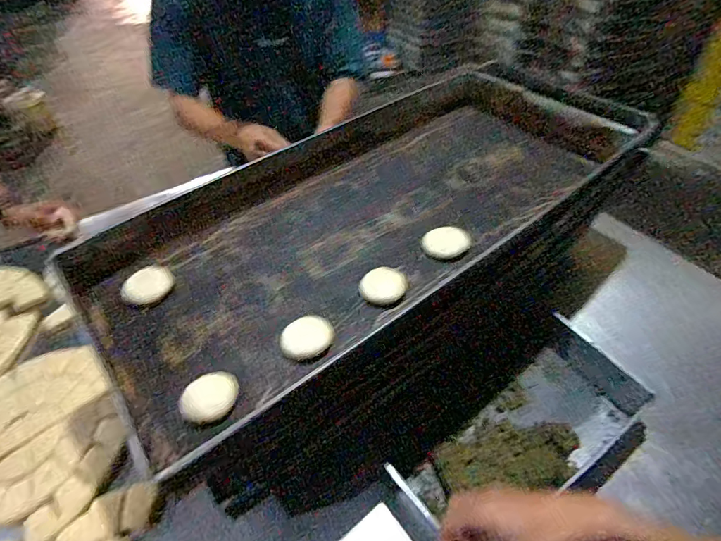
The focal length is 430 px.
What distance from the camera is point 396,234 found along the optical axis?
25.29 inches

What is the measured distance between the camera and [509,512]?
387 mm

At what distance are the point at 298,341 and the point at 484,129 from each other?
54.4cm

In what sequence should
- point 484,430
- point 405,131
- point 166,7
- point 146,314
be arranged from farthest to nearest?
point 166,7 > point 405,131 > point 484,430 > point 146,314

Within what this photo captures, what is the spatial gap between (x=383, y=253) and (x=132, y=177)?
212.7cm

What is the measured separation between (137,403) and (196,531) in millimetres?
212

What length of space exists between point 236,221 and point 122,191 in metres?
1.852

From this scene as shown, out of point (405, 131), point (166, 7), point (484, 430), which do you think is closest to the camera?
point (484, 430)

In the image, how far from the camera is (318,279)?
0.597 meters

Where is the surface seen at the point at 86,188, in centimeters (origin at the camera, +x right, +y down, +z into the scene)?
(-132.3, -39.7, 208.3)

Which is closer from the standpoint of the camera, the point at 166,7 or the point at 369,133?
the point at 369,133

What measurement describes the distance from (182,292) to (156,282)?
3.9 cm

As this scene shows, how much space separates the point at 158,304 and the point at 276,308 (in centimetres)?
15.3

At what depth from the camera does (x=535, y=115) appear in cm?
78.2

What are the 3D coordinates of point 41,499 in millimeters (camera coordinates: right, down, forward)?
(-437, 313, 591)

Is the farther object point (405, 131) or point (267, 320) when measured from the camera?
point (405, 131)

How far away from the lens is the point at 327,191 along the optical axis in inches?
28.09

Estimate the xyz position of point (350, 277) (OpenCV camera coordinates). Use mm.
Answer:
(-13, 10, 597)

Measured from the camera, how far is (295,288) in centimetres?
58.7

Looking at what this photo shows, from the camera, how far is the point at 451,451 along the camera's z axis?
620mm

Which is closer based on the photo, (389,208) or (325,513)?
(325,513)

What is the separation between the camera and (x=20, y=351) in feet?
2.504

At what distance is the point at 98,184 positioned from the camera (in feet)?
6.998
